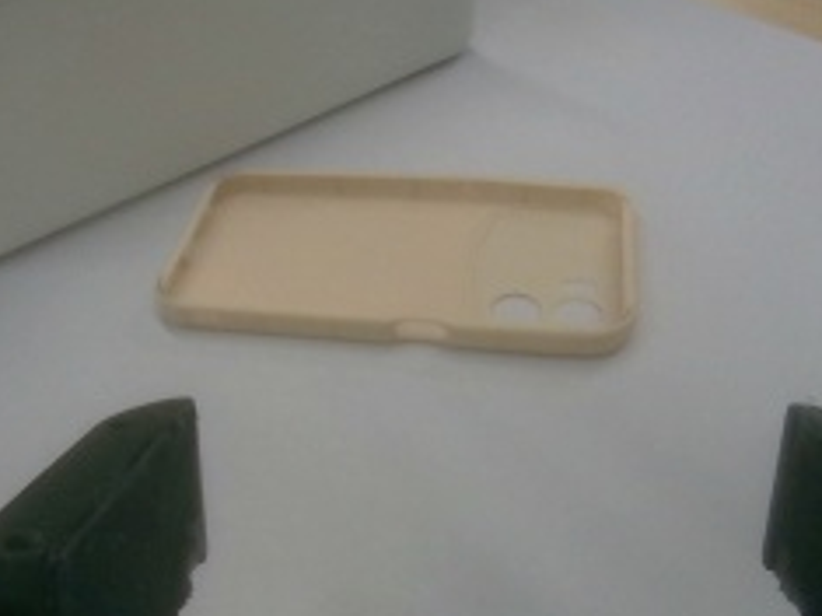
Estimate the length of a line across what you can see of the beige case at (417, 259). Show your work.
Actual size: about 16.7 cm
Endpoints: (186, 242), (629, 275)
Apparent size = sqrt((629 - 186)^2 + (275 - 242)^2) = 444 px
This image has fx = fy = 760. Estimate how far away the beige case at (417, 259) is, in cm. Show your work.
Depth = focal length * actual size / apparent size = 760 * 16.7 / 444 = 28.6 cm
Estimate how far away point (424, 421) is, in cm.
23.5
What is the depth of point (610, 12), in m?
0.388
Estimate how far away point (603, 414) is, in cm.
23.1
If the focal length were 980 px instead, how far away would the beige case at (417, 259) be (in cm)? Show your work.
Depth = focal length * actual size / apparent size = 980 * 16.7 / 444 = 36.9 cm
